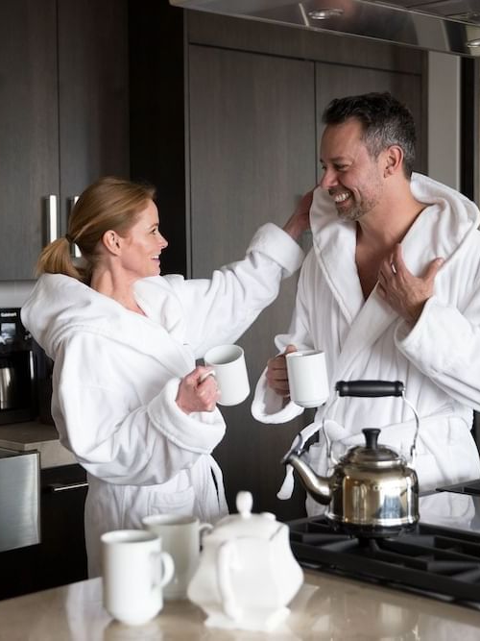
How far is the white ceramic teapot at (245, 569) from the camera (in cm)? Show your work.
Edges: (245, 490), (245, 630)
Real size ≈ 19.0 cm
Apparent size = 630 - 490 = 140 px
Focal length ≈ 1050 px
Depth = focal length × real size / apparent size = 1050 × 19.0 / 140 = 142.5 cm
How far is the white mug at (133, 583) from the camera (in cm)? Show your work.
Edges: (137, 529), (137, 626)
Real size ≈ 13.3 cm
Apparent size = 626 - 529 = 97 px
Depth = focal length × real size / apparent size = 1050 × 13.3 / 97 = 144.0 cm
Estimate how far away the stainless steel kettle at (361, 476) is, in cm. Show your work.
Edges: (357, 380), (357, 535)
Real size ≈ 25.5 cm
Apparent size = 535 - 380 = 155 px
Depth = focal length × real size / apparent size = 1050 × 25.5 / 155 = 172.7 cm
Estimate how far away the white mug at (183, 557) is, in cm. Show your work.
Edges: (176, 515), (176, 599)
Real size ≈ 12.4 cm
Apparent size = 599 - 515 = 84 px
Depth = focal length × real size / apparent size = 1050 × 12.4 / 84 = 155.0 cm
